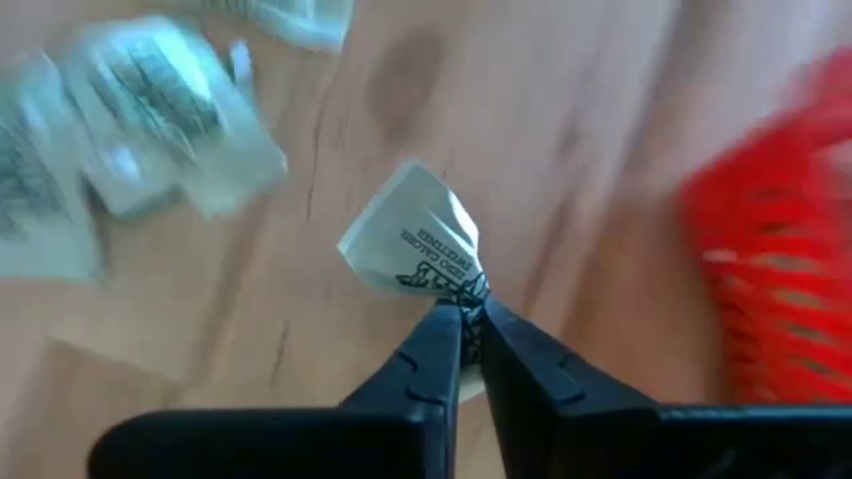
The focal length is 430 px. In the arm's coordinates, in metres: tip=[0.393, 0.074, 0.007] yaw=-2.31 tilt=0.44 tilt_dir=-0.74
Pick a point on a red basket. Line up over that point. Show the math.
Red basket: pixel (767, 220)
Spot straight below the gripper: (469, 310)
Gap right in the picture ≈ 0.065 m
Gap up in the picture ≈ 0.023 m
Picture right, in the arm's axes = (cos(yaw), sin(yaw)) = (cos(-2.31), sin(-2.31)) = (-0.674, -0.739)
Picture up, in the arm's axes = (-sin(yaw), cos(yaw)) = (0.739, -0.674)
Move = gap right × picture right + gap up × picture up = 0.065 × (-0.674, -0.739) + 0.023 × (0.739, -0.674) = (-0.027, -0.064) m
New position = tip + move = (0.393, 0.074) + (-0.027, -0.064) = (0.366, 0.010) m
Length of the move = √((-0.027)² + (-0.064)²) = 0.069 m
Lined up already (within 0.02 m)? 0.069 ≥ 0.02, so no
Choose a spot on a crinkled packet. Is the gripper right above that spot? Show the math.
Crinkled packet: pixel (179, 133)
Spot straight below the gripper: (469, 310)
Gap right in the picture ≈ -0.078 m
Gap up in the picture ≈ 0.048 m
Picture right, in the arm's axes = (cos(yaw), sin(yaw)) = (cos(-2.31), sin(-2.31)) = (-0.674, -0.739)
Picture up, in the arm's axes = (-sin(yaw), cos(yaw)) = (0.739, -0.674)
Move = gap right × picture right + gap up × picture up = -0.078 × (-0.674, -0.739) + 0.048 × (0.739, -0.674) = (0.088, 0.025) m
New position = tip + move = (0.393, 0.074) + (0.088, 0.025) = (0.481, 0.099) m
Length of the move = √(0.088² + 0.025²) = 0.091 m
Lined up (within 0.02 m)? 0.091 ≥ 0.02, so no
